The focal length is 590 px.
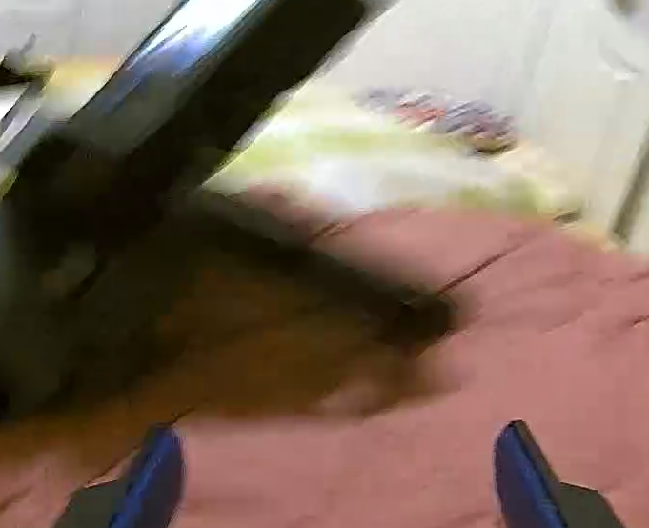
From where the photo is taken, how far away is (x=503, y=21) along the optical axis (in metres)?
1.268

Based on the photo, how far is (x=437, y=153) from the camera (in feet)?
2.086

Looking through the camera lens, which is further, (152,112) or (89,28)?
(89,28)

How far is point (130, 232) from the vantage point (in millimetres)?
150

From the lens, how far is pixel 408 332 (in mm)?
177

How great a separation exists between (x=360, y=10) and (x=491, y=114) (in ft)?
3.588

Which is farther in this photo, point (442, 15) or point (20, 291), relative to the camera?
point (442, 15)

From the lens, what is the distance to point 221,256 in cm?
16.1

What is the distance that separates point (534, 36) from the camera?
1223 mm

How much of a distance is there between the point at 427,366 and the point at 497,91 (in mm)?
1291

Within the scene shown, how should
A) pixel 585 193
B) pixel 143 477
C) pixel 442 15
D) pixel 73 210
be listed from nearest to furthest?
1. pixel 143 477
2. pixel 73 210
3. pixel 585 193
4. pixel 442 15

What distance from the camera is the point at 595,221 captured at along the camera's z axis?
120.9cm

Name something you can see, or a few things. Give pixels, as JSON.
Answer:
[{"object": "pink quilted coat", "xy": [436, 470]}]

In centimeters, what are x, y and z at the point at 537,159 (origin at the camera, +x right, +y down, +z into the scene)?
(45.1, -22.5, 117.7)

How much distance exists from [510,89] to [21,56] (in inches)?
67.09

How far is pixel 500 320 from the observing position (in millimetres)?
192

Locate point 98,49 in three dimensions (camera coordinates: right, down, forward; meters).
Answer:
(-0.880, -0.837, 2.057)

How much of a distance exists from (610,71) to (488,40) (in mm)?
318
